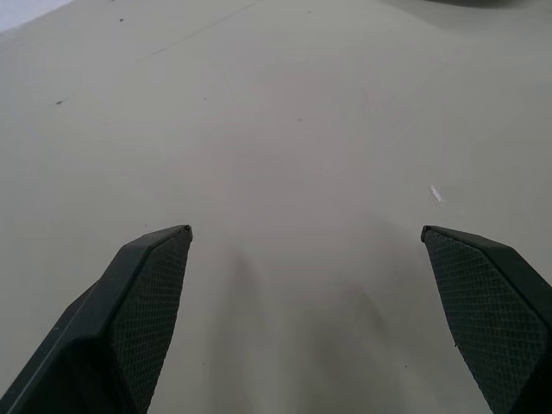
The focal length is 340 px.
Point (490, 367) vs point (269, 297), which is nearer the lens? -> Point (490, 367)
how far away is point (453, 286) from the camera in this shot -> Approximately 8.7 cm
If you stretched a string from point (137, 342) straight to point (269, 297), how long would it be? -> Approximately 5.7 cm
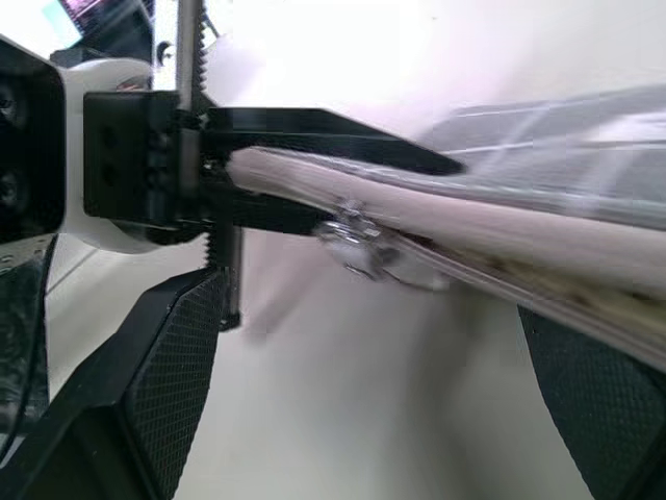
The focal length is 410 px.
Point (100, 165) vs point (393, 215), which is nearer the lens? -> Point (393, 215)
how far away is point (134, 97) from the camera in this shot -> Approximately 10.5 cm
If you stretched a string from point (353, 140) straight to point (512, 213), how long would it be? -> Approximately 4.6 cm
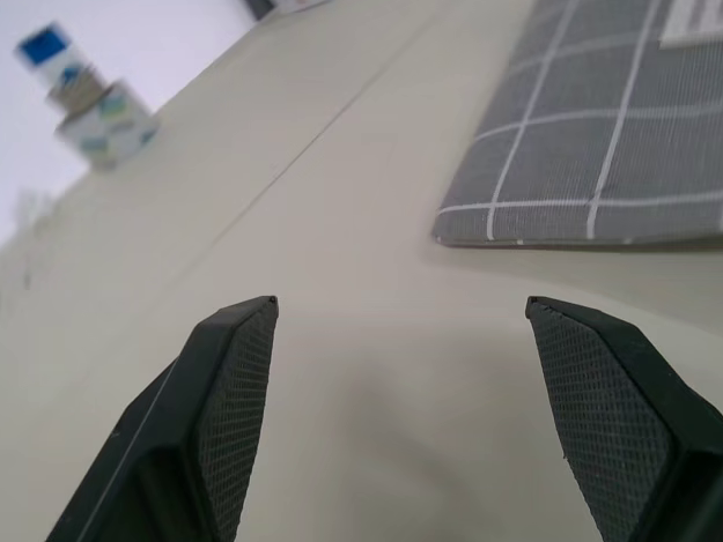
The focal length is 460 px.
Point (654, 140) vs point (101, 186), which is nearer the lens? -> Point (654, 140)
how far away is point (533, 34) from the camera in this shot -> Approximately 23.5 cm
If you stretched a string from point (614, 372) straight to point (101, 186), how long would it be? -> Approximately 55.2 cm
